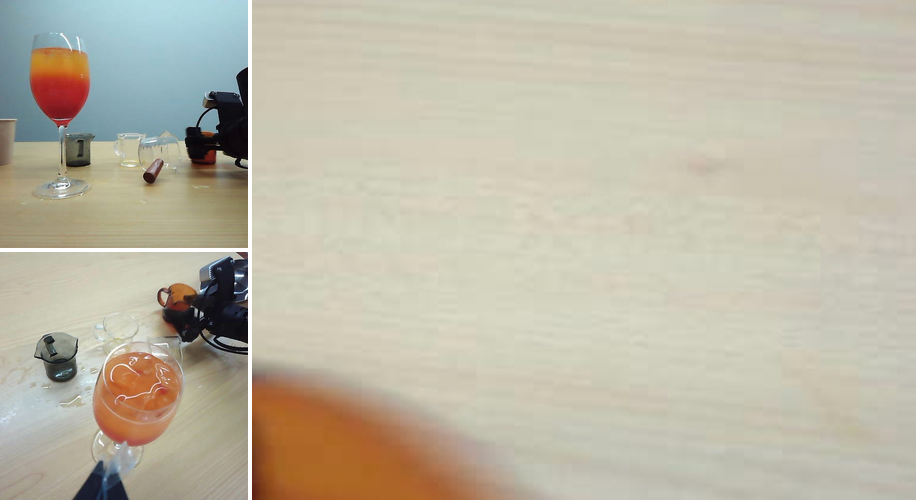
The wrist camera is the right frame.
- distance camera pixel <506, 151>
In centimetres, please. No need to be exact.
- I'd estimate 22 cm.
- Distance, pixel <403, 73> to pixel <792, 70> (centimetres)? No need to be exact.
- Roughly 8 cm in a straight line.
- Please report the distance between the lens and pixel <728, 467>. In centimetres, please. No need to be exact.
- 16 cm or so.
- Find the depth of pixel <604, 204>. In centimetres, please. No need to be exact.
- Approximately 20 cm.
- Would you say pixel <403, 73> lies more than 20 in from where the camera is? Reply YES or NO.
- NO
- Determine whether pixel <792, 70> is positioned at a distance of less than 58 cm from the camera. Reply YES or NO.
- YES
